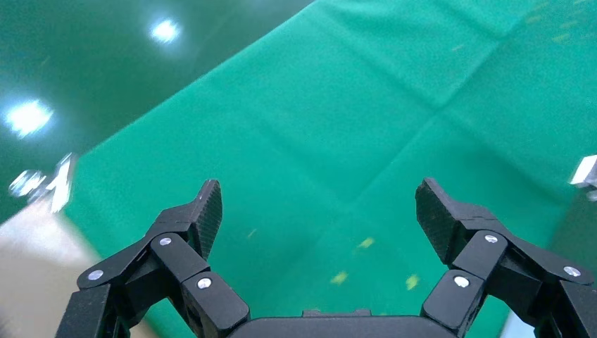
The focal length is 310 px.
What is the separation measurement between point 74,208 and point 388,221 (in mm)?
426

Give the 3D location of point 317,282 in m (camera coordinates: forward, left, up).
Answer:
(0.409, -0.025, -0.146)

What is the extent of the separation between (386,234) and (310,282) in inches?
5.14

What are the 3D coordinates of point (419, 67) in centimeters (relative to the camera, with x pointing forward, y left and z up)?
(55.9, -22.0, 19.2)

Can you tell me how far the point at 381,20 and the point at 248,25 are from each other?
255mm

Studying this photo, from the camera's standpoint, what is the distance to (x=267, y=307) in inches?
15.25

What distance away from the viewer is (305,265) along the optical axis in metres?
0.414

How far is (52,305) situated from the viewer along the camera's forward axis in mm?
351

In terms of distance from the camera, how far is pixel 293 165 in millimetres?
458

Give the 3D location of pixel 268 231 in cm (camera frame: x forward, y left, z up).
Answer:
(42.0, 4.2, -8.0)

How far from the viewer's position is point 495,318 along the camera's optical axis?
419 millimetres

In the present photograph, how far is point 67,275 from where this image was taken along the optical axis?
36.4cm

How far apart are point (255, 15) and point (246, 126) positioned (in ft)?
0.732

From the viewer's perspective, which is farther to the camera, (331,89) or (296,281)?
(331,89)

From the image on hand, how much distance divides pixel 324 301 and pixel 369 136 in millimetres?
258

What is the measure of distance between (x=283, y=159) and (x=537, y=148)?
17.48 inches

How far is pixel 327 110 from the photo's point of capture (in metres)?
0.500

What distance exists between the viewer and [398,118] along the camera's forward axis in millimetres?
515

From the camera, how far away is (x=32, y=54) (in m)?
0.454
